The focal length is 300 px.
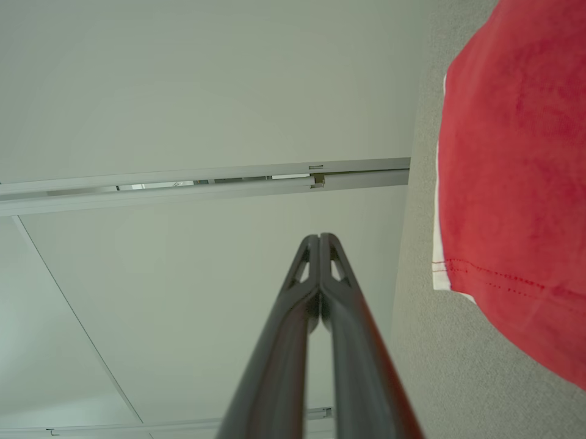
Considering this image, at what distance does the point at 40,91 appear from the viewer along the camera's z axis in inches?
23.40

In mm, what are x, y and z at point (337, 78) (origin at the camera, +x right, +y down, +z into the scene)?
(94, -290, 614)

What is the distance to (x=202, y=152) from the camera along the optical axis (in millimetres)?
676

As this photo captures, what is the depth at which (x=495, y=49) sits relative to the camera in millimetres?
109

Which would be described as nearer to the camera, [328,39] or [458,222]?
[458,222]

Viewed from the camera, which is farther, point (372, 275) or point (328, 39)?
point (372, 275)

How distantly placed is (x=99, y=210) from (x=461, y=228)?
76.7 centimetres

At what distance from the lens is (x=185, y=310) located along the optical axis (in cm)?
86.7

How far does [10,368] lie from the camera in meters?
0.960

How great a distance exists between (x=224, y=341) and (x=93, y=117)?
689 mm

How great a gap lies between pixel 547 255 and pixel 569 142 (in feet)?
0.129

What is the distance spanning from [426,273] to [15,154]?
832mm

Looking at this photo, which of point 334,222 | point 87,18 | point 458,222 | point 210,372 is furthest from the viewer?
point 210,372

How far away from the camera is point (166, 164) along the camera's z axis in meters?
0.682

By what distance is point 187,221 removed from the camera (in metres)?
0.735

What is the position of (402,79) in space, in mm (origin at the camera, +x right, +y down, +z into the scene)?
(231, -294, 617)

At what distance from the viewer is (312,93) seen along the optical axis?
2.060ft

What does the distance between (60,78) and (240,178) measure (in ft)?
1.279

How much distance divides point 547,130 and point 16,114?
0.843 m

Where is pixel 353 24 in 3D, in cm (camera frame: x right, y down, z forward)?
(11.6, -37.6, 56.7)

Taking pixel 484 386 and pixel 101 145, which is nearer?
pixel 484 386

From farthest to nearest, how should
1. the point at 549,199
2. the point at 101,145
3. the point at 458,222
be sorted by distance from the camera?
the point at 101,145, the point at 458,222, the point at 549,199

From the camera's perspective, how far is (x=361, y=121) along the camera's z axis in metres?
0.658
